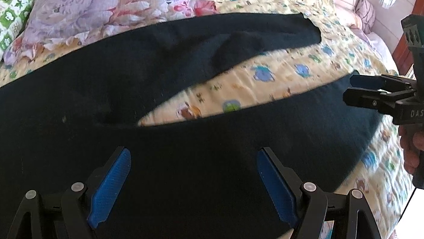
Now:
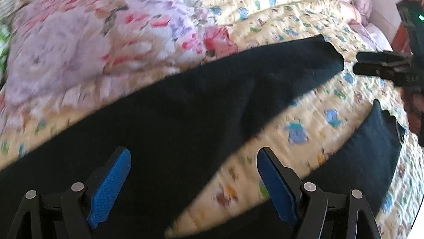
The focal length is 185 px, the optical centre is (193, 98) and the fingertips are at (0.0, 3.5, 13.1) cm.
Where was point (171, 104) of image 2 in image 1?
[156, 40]
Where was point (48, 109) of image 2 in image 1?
[59, 45]
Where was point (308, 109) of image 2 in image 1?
[278, 60]
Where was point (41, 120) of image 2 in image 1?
[50, 54]
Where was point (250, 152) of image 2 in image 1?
[217, 82]
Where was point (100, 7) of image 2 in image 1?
out of view
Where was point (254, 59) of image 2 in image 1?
[232, 20]
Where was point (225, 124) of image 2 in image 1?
[197, 58]
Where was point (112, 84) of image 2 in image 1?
[114, 29]
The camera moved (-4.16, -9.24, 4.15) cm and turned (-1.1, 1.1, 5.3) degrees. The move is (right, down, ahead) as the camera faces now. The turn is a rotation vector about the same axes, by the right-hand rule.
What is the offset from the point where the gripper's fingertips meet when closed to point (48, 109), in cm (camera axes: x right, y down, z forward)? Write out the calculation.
Same point in image 1: (59, 45)
Lens distortion: too large to triangulate
Depth by eye ≈ 20.7 cm
Right of the camera ≈ -20.8 cm
Down from the camera ≈ 1.6 cm
From the fingertips = (right, down, depth) - fingertips = (-20.8, 1.6, 20.7) - (0.0, 3.5, 13.1) = (-20.8, -1.9, 7.6) cm
Between the fingers? no
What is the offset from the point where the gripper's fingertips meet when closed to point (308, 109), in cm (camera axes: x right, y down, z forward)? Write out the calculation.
Same point in image 1: (278, 60)
Lens distortion: too large to triangulate
Depth by eye ≈ 22.6 cm
Right of the camera ≈ 16.4 cm
Down from the camera ≈ 1.6 cm
From the fingertips = (right, down, depth) - fingertips = (16.4, 1.6, 22.6) - (0.0, 3.5, 13.1) = (16.4, -1.9, 9.5) cm
Between the fingers? no
